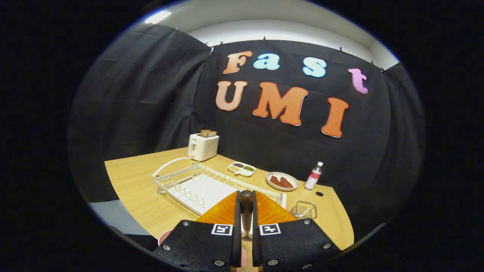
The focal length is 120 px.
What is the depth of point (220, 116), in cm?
94.2
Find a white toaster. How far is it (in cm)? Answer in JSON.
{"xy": [203, 146], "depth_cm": 61.9}
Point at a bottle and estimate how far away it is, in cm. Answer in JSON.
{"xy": [314, 176], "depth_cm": 54.3}
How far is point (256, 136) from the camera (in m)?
0.838
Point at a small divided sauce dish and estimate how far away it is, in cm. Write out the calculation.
Pixel: (242, 168)
Opposite edges: (229, 165), (254, 172)
Span in pixels = sqrt((254 - 229)^2 + (172 - 165)^2) = 26 px
True span: about 14.4 cm
Depth = focal length * true span / span in pixels = 120 * 14.4 / 26 = 66.5 cm
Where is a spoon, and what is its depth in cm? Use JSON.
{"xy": [246, 213], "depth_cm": 11.2}
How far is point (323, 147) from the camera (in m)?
0.672
